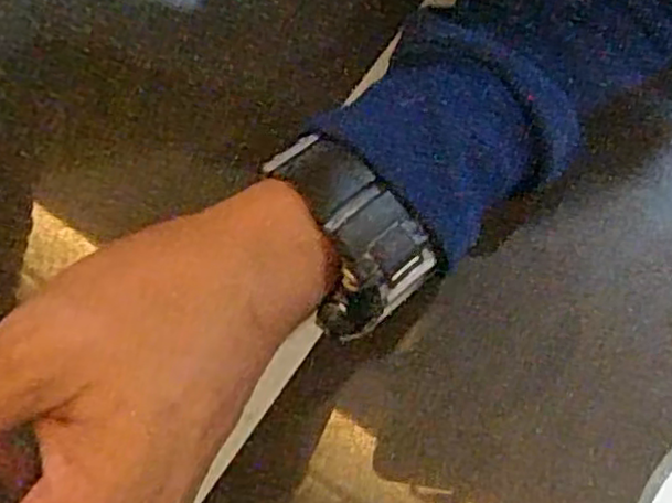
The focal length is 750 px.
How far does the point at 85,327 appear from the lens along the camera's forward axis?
8.21 inches

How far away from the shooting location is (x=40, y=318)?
210 millimetres

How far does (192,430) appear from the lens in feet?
0.696

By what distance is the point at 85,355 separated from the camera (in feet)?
0.679

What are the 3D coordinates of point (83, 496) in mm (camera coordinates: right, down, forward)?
(-60, 60, 202)

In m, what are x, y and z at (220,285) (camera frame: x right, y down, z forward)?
(-0.031, 0.009, 0.219)

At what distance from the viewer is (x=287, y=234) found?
226 millimetres

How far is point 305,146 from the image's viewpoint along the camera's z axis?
249 mm

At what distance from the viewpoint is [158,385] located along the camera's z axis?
20.8 centimetres

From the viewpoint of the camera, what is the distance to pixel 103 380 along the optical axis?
20.6 centimetres

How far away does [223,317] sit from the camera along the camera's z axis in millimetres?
218

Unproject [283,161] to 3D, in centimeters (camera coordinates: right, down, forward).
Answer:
(-1.6, -3.0, 24.8)
